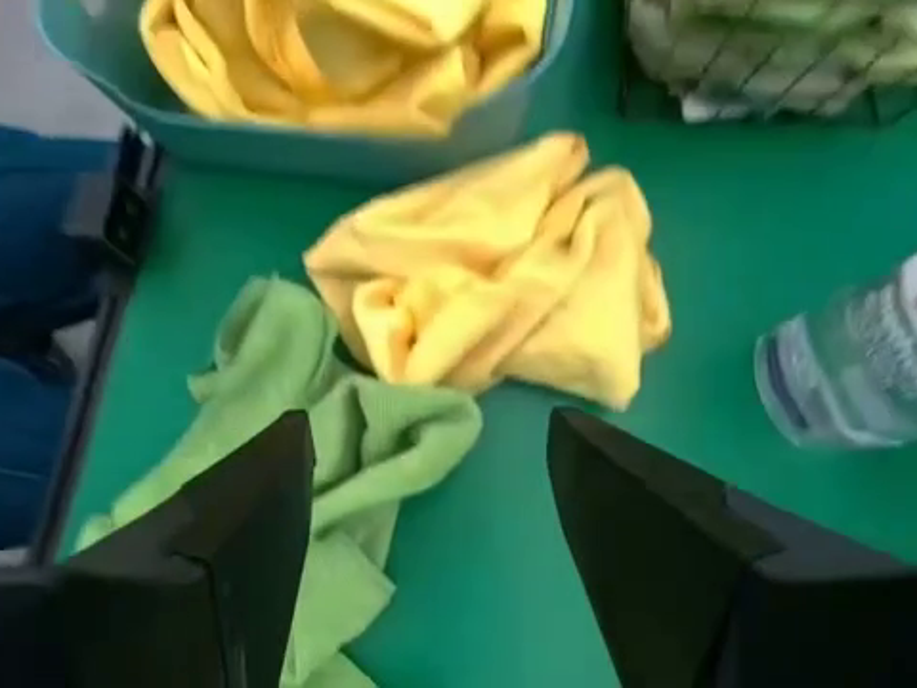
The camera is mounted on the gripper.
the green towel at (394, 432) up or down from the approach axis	down
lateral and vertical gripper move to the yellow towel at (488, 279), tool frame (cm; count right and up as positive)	[+5.0, -2.6]
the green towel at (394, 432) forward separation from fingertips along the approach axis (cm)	16.6
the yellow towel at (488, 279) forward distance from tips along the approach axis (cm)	21.1
